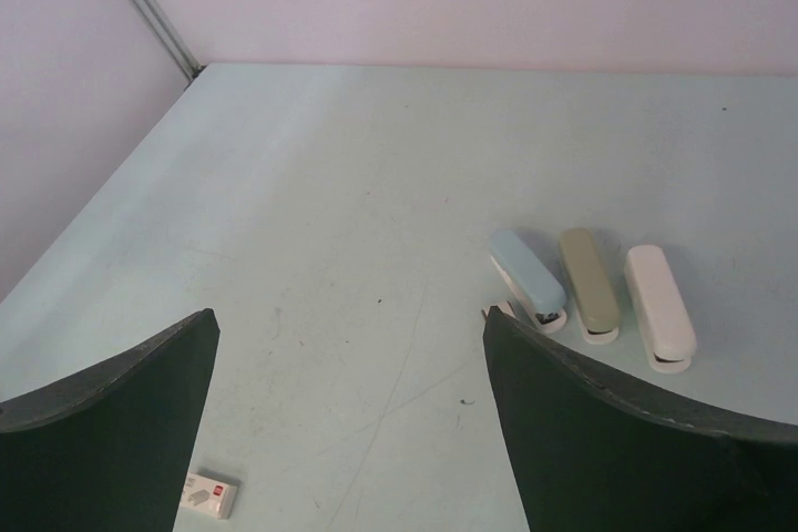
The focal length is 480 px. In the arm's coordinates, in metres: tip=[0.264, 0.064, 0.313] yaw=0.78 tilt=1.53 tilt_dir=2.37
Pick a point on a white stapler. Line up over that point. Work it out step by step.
White stapler: at (660, 305)
Going straight down, the gripper lands at: (477, 498)
Error right in the image: about 0.166 m
Error up in the image: about 0.121 m
Image right, in the arm's axes = (cos(yaw), sin(yaw)) = (cos(0.78), sin(0.78)) = (0.711, 0.703)
Image up, in the arm's axes = (-sin(yaw), cos(yaw)) = (-0.703, 0.711)
Move = error right * image right + error up * image up = 0.166 * (0.711, 0.703) + 0.121 * (-0.703, 0.711) = (0.033, 0.203) m
Target = tip + move = (0.264, 0.064) + (0.033, 0.203) = (0.297, 0.267) m
Distance to move = sqrt(0.033^2 + 0.203^2) = 0.206 m
Lined up to begin with (within 0.02 m)? 0.206 >= 0.02, so no
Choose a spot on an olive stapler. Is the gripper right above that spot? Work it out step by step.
Olive stapler: at (590, 283)
Going straight down, the gripper lands at: (477, 498)
Error right in the image: about 0.123 m
Error up in the image: about 0.151 m
Image right, in the arm's axes = (cos(yaw), sin(yaw)) = (cos(0.78), sin(0.78)) = (0.711, 0.703)
Image up, in the arm's axes = (-sin(yaw), cos(yaw)) = (-0.703, 0.711)
Move = error right * image right + error up * image up = 0.123 * (0.711, 0.703) + 0.151 * (-0.703, 0.711) = (-0.019, 0.194) m
Target = tip + move = (0.264, 0.064) + (-0.019, 0.194) = (0.245, 0.258) m
Distance to move = sqrt((-0.019)^2 + 0.194^2) = 0.195 m
Lined up (within 0.02 m)? 0.195 >= 0.02, so no
